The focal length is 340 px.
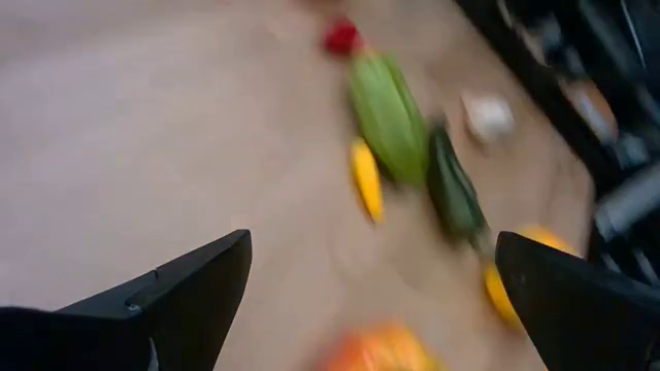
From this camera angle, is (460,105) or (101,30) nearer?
(101,30)

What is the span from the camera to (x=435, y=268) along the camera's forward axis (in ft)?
0.949

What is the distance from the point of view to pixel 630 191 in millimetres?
487

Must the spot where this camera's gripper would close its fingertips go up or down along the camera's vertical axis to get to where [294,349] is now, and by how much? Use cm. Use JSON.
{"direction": "down", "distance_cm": 8.0}

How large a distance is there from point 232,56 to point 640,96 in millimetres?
804

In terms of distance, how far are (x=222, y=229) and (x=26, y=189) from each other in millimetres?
98

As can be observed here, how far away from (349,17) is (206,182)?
9.69 inches

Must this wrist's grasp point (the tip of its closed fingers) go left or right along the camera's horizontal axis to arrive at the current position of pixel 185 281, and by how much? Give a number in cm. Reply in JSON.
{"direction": "left", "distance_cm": 4.4}

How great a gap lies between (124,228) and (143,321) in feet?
0.464

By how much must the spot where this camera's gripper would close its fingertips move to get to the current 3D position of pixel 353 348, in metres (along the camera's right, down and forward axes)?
(0.001, 0.070, 0.075)

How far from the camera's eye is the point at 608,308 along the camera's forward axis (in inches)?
2.39

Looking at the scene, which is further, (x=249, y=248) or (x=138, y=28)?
(x=138, y=28)

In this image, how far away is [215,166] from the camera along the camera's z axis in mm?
219

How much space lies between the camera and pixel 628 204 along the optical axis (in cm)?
48.2

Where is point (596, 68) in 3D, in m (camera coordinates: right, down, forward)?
(0.559, -0.257, 0.699)

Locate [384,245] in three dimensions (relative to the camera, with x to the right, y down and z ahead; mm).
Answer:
(41, 45, 269)

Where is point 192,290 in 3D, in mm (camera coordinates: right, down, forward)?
(-33, 24, 79)

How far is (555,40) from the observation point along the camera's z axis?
0.742 meters

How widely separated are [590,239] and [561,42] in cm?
50.5

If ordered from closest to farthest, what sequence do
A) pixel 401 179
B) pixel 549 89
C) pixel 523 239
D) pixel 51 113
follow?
pixel 523 239, pixel 51 113, pixel 401 179, pixel 549 89

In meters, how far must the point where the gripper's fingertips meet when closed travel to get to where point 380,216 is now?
0.163

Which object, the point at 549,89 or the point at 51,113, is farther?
the point at 549,89

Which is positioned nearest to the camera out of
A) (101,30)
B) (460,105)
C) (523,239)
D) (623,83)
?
(523,239)

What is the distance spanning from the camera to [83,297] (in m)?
0.162

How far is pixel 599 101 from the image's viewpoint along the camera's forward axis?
0.691 m

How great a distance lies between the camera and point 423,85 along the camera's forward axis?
1.243 feet

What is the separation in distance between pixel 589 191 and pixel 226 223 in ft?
1.857
